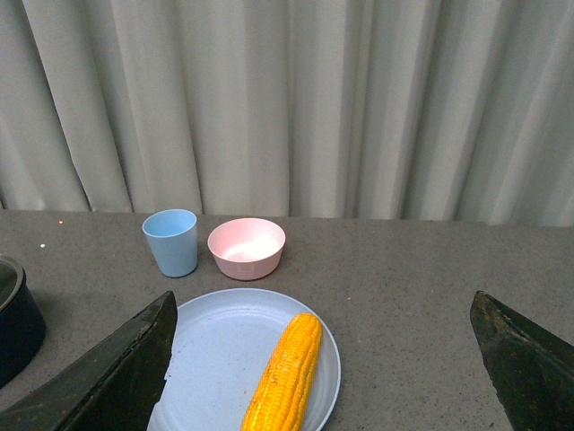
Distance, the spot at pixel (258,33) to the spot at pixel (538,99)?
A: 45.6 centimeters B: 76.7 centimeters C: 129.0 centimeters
A
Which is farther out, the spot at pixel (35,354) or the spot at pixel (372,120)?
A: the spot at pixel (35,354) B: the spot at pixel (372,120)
B
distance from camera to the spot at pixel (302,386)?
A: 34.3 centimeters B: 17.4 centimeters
A
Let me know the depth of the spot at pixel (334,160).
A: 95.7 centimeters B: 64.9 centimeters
B
